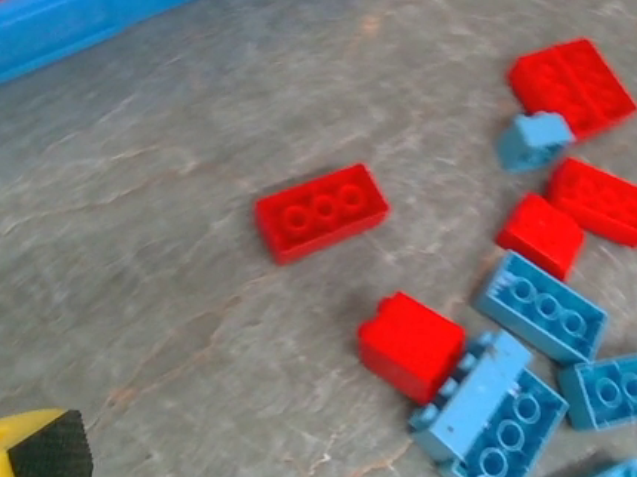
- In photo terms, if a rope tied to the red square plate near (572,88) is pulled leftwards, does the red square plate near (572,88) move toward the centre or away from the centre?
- Toward the centre
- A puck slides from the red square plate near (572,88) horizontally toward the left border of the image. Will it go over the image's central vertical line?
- Yes
